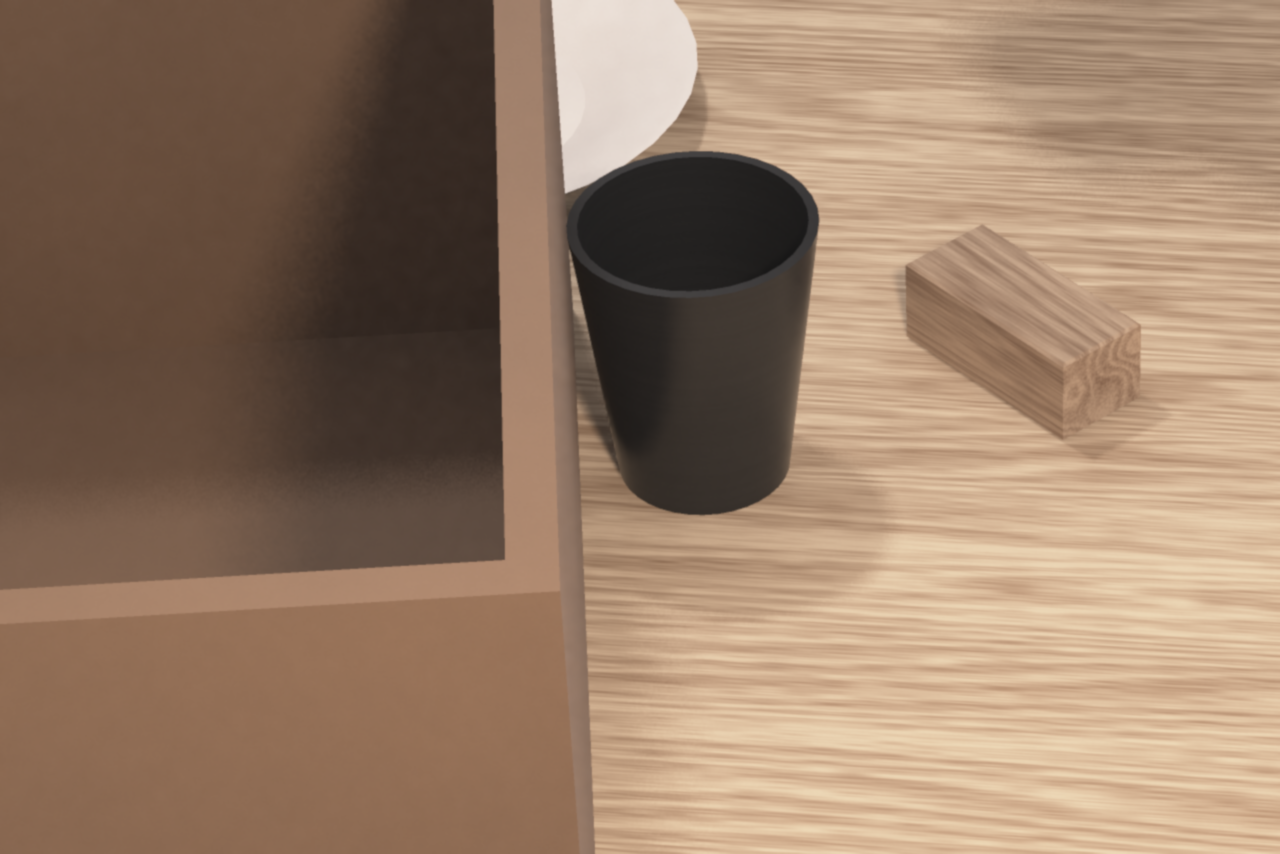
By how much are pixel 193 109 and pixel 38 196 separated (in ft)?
0.181

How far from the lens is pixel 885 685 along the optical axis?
134.4 centimetres

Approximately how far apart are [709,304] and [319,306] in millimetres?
167

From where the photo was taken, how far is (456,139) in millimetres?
1435

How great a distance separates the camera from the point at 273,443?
1.437 meters

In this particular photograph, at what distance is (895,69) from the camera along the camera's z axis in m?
1.582

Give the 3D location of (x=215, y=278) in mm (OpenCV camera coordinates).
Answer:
(-126, -44, 1462)

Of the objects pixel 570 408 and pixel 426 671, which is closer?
pixel 426 671

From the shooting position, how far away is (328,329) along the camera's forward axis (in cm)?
147.5

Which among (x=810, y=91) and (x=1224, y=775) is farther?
(x=810, y=91)

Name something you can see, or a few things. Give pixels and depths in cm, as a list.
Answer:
- block (1023,331): 142.2 cm

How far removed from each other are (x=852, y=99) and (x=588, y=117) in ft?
0.278

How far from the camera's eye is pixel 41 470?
4.700ft

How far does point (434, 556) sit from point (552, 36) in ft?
0.494

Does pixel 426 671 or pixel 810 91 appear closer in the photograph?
pixel 426 671

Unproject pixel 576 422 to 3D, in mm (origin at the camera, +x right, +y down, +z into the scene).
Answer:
(-18, -1, 1417)

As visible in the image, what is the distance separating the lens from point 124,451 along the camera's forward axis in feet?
4.717

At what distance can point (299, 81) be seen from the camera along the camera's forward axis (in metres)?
1.421
